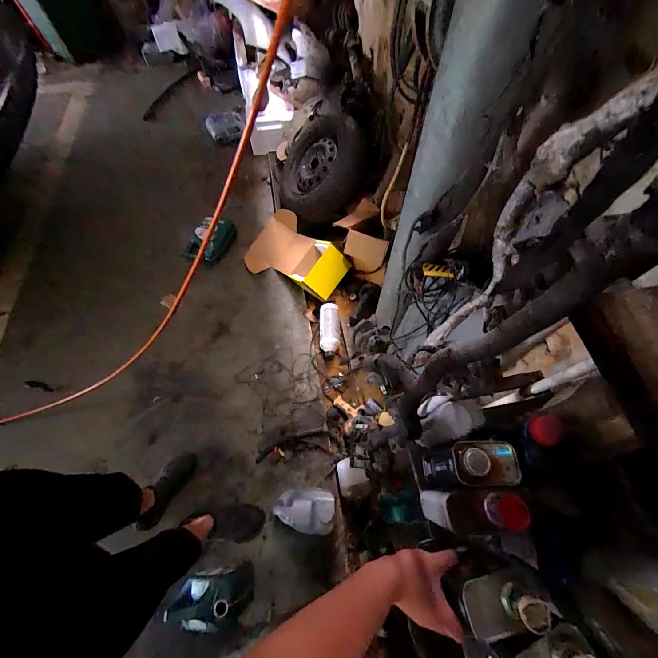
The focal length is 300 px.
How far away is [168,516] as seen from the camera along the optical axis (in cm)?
108.7

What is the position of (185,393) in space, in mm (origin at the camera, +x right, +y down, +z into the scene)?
(-652, 294, 1367)

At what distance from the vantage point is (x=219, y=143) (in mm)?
2248

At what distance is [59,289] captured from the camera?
176.2cm

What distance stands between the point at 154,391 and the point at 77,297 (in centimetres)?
95.3

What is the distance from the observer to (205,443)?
4.025 feet

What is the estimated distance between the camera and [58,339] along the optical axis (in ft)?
5.403

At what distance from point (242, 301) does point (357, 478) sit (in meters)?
1.034

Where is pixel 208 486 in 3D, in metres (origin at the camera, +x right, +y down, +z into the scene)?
(-0.464, 0.608, 1.159)

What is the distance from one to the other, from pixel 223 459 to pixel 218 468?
0.038 meters

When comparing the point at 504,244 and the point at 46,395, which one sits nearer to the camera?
the point at 504,244

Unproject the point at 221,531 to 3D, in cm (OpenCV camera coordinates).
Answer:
(-38.6, 72.8, 107.9)

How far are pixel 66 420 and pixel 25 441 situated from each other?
140 mm

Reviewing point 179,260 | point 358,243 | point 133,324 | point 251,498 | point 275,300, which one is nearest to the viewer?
point 251,498

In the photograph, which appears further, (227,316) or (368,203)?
(227,316)

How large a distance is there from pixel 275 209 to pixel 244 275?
39.4 centimetres

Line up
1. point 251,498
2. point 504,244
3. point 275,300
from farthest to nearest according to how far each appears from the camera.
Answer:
point 275,300
point 251,498
point 504,244

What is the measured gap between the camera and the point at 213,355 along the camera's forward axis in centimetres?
145.5

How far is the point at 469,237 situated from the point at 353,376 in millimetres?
786

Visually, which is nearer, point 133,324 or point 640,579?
point 640,579

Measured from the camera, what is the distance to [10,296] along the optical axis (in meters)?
1.639

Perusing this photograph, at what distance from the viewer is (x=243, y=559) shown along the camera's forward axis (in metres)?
1.091

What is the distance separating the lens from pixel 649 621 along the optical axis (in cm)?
45.8
